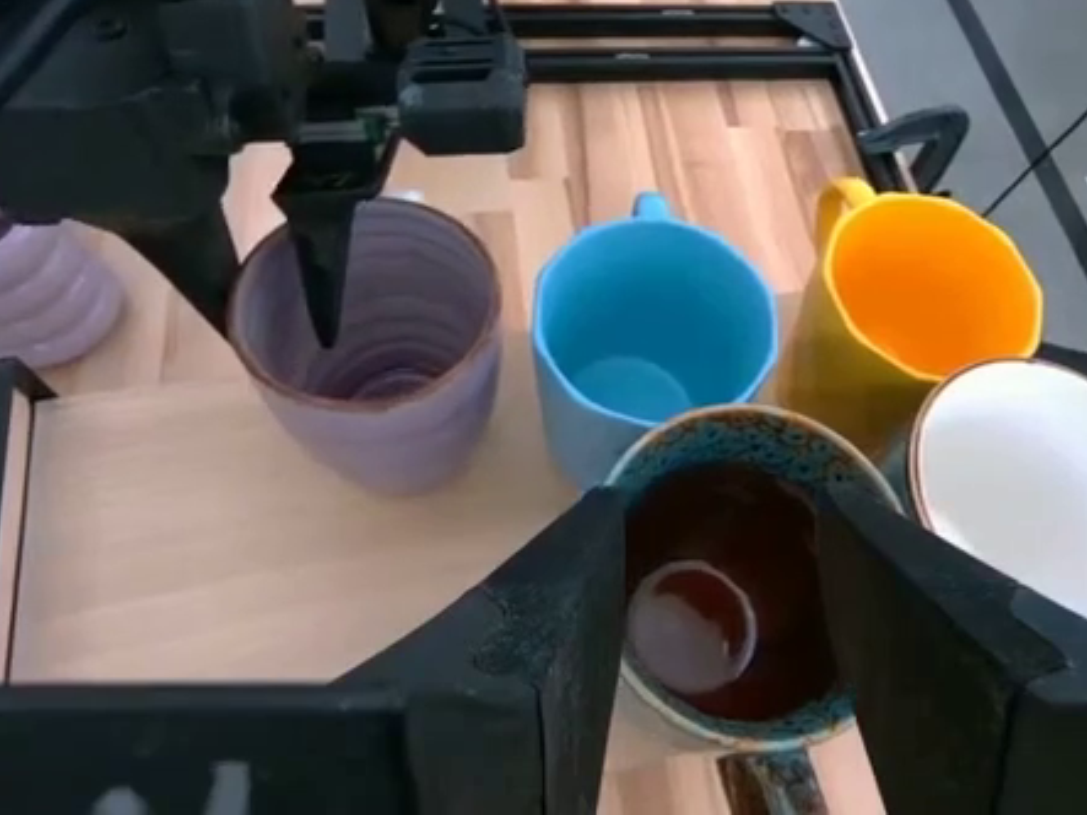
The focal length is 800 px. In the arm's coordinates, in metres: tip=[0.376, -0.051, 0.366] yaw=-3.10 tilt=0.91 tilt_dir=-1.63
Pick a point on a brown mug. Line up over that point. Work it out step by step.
Brown mug: at (722, 580)
Spot straight below the gripper: (579, 765)
Error right in the picture ≈ 0.045 m
Error up in the picture ≈ 0.054 m
Picture right, in the arm's axes = (cos(yaw), sin(yaw)) = (cos(-3.10), sin(-3.10)) = (-0.999, -0.042)
Picture up, in the arm's axes = (-sin(yaw), cos(yaw)) = (0.042, -0.999)
Move = error right × picture right + error up × picture up = 0.045 × (-0.999, -0.042) + 0.054 × (0.042, -0.999) = (-0.043, -0.056) m
New position = tip + move = (0.376, -0.051) + (-0.043, -0.056) = (0.333, -0.107) m
Distance to move = √((-0.043)² + (-0.056)²) = 0.071 m
Lined up to begin with (within 0.02 m)? 0.071 ≥ 0.02, so no
